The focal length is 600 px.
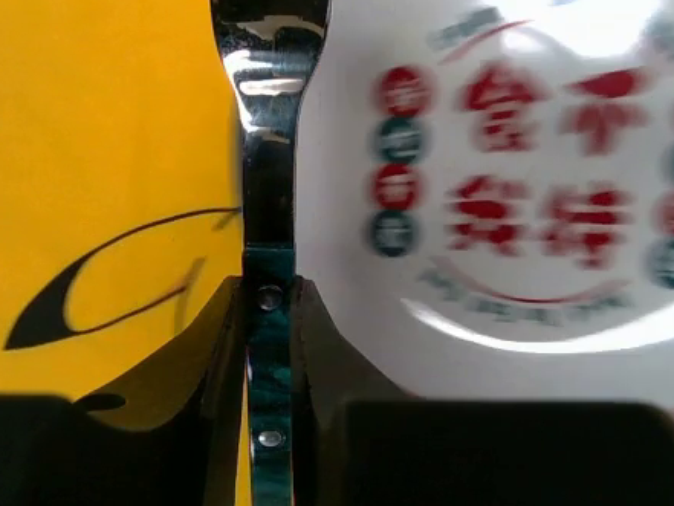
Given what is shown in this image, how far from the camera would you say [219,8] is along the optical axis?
0.367 ft

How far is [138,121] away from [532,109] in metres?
0.144

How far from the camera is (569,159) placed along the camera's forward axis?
0.201 meters

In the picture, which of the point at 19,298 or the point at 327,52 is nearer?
the point at 327,52

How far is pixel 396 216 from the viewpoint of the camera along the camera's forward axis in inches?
8.53

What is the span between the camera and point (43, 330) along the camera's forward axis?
0.266 meters

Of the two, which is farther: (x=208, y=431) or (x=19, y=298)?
(x=19, y=298)

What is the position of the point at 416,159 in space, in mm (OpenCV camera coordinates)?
(27, -33, 210)

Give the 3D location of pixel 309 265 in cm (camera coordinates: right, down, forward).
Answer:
(-1.0, 0.4, 22.0)

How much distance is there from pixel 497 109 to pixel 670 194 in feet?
0.202

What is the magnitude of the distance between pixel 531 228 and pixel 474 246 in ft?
0.065

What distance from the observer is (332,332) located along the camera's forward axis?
10.7cm

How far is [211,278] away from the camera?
241 millimetres

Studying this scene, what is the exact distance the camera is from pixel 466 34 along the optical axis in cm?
19.5

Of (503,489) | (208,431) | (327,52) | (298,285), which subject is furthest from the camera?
(327,52)

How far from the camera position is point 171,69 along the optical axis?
8.59 inches

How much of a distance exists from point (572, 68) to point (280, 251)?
4.84 inches
